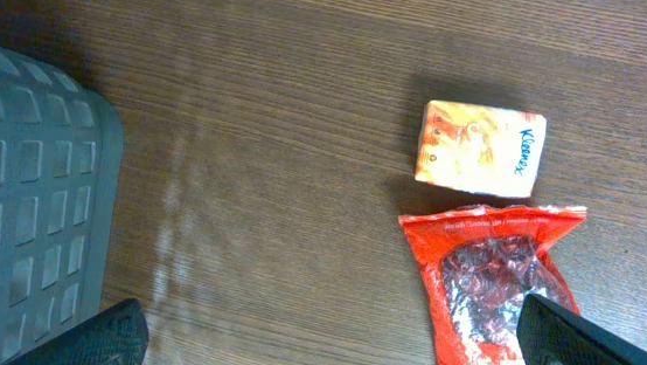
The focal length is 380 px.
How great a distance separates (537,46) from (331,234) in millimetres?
196

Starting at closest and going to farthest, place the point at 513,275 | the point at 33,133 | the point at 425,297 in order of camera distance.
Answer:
the point at 33,133, the point at 513,275, the point at 425,297

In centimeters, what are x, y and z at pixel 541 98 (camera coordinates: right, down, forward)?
(15.0, -5.7, 25.5)

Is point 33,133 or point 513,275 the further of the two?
point 513,275

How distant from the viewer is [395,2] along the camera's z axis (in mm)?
266

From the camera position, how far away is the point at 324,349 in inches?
11.81

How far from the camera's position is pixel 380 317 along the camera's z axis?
11.41 inches

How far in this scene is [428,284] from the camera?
0.849ft

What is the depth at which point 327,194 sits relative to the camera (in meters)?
0.287

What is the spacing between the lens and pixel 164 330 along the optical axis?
0.323m

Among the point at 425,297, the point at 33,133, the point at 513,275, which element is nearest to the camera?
the point at 33,133

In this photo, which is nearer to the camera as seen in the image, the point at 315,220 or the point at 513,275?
the point at 513,275

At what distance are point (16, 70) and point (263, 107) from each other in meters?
0.146

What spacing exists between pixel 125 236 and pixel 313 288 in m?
0.164

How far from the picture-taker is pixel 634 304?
0.257m

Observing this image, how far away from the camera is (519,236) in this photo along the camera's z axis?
0.237 m

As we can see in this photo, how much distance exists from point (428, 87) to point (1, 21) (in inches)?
13.82

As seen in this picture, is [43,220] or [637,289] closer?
[43,220]

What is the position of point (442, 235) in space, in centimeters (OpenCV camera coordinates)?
(7.8, 3.5, 24.7)

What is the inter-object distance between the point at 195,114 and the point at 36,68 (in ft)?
0.330

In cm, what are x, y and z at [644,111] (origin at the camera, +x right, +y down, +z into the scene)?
(21.4, -4.7, 24.4)

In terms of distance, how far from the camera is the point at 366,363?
11.62 inches

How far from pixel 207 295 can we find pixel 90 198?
0.115 metres
